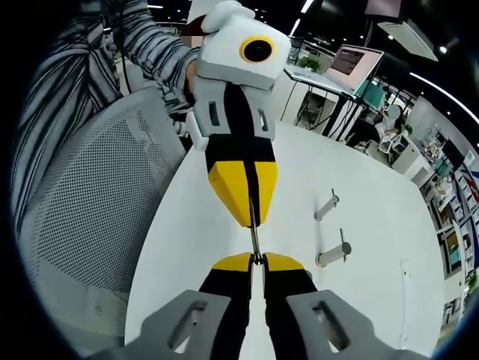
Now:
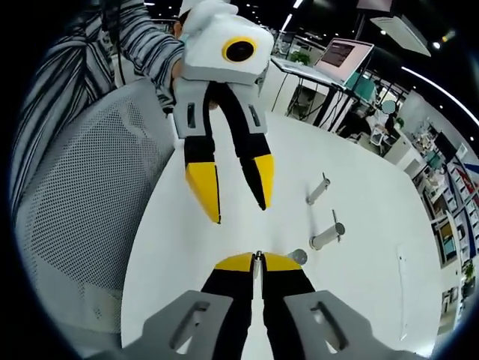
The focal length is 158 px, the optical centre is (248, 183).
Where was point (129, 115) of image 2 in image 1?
[137, 124]
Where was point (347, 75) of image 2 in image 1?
[357, 83]
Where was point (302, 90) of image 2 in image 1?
[312, 96]
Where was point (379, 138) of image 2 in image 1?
[388, 146]
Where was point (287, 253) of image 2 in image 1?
hidden
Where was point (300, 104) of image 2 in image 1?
[309, 110]
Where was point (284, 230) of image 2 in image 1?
[290, 245]
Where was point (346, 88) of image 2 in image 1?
[356, 97]
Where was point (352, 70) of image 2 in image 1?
[362, 79]
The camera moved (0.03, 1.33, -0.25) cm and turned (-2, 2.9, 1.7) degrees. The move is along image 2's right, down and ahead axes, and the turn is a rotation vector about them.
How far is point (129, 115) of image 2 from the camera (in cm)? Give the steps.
Match in image 1: (137, 124)
Lens distortion: too large to triangulate
Estimated depth ≈ 18.6 cm
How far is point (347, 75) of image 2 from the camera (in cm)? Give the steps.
Match in image 1: (357, 83)
Lens distortion: too large to triangulate
Estimated depth ≈ 38.8 cm
